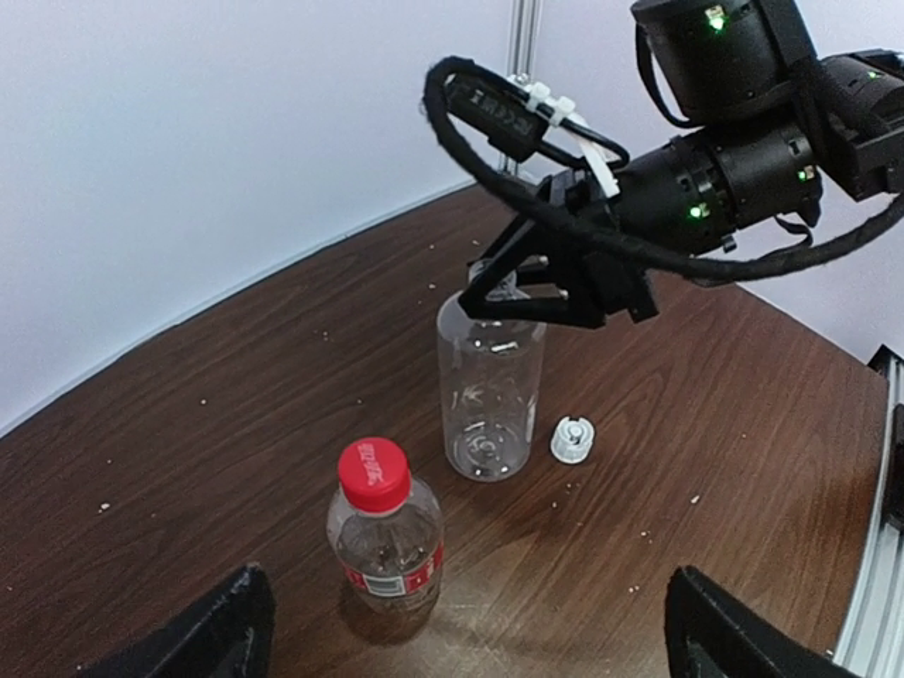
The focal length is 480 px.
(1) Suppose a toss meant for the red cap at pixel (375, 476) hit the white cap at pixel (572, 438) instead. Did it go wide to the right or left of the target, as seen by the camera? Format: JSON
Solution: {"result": "right"}
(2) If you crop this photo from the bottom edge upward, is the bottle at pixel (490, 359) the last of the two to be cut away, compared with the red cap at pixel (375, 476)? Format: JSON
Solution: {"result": "yes"}
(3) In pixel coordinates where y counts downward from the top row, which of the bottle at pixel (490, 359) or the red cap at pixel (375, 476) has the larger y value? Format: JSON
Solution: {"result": "the red cap"}
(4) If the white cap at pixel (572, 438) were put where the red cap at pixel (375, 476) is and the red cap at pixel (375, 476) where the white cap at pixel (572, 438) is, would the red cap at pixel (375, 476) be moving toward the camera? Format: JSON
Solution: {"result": "no"}
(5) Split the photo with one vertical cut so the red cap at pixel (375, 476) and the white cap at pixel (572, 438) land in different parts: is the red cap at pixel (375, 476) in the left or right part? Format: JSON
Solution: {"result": "left"}
